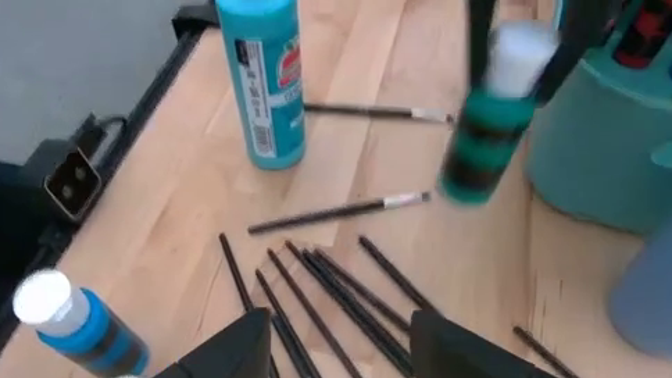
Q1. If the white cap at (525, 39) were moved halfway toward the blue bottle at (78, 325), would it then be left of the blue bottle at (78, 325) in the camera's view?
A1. No

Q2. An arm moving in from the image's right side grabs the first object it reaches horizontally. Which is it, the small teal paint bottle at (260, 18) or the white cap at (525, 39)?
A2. The white cap

